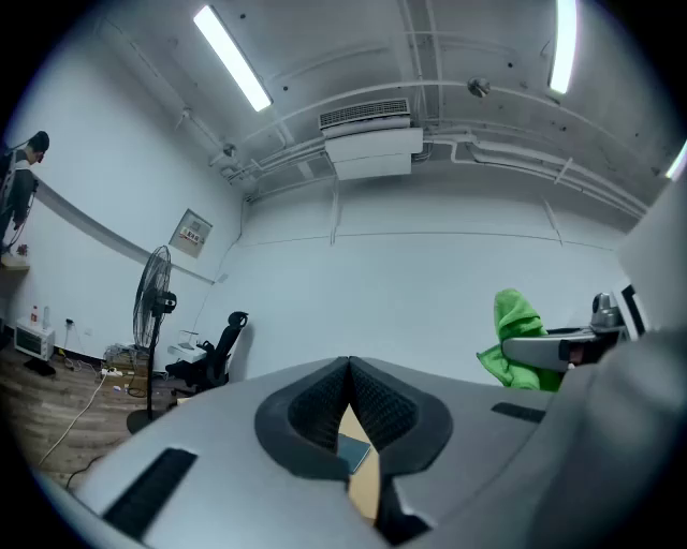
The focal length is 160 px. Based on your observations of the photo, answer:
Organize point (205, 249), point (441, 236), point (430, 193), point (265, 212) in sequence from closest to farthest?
point (441, 236)
point (430, 193)
point (205, 249)
point (265, 212)

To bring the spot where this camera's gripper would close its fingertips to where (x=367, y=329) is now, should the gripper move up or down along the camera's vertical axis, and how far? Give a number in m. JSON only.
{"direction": "down", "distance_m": 0.382}

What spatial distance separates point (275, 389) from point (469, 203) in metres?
2.050

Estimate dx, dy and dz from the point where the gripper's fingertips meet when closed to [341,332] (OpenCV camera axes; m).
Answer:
(-0.050, 0.429, 1.222)

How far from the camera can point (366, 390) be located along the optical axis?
84mm

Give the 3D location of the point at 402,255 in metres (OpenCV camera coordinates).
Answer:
(0.500, -0.187, 1.424)

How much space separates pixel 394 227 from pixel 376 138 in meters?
0.896

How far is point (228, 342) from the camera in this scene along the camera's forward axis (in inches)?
49.53

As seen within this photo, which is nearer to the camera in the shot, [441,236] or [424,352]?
[424,352]

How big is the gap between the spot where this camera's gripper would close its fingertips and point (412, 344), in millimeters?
1223

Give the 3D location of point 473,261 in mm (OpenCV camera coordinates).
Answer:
(1103, -133, 1200)

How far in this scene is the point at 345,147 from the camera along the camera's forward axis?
138.4cm

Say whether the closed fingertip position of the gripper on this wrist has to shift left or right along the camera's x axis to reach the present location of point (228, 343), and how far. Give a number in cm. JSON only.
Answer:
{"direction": "left", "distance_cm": 112.5}

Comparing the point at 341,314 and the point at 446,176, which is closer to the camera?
the point at 341,314

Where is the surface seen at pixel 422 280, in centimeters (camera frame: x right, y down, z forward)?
(63.2, 3.5, 128.8)

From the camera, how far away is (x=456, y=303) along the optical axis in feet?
3.719

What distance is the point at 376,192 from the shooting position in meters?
1.815

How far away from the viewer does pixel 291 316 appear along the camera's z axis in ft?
5.050

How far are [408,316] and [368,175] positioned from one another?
60.95 inches

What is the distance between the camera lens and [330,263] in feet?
5.340

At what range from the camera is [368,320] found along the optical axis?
130.4 centimetres

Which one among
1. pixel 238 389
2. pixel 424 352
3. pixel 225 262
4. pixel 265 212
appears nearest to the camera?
pixel 238 389

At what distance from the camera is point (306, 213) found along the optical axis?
2.028 meters

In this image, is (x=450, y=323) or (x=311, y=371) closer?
(x=311, y=371)

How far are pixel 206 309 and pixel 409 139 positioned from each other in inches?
123.71

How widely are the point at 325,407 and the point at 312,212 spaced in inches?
84.98

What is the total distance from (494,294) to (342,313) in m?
1.294
